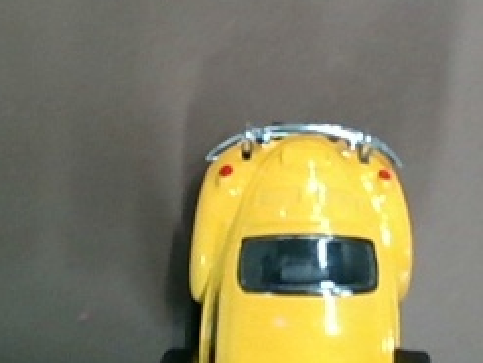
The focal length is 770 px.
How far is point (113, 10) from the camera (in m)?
0.168
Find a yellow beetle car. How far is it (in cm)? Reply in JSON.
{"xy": [302, 223], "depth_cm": 14.8}
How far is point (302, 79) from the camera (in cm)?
17.6
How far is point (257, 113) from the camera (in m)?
0.176
